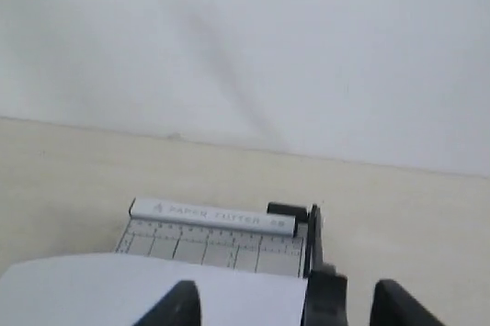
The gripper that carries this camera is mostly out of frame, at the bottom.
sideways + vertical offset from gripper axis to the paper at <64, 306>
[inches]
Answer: Move 7.4 inches left and 6.1 inches down.
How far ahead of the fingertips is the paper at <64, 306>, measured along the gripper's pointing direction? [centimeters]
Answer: I'd say 23.1 centimeters.
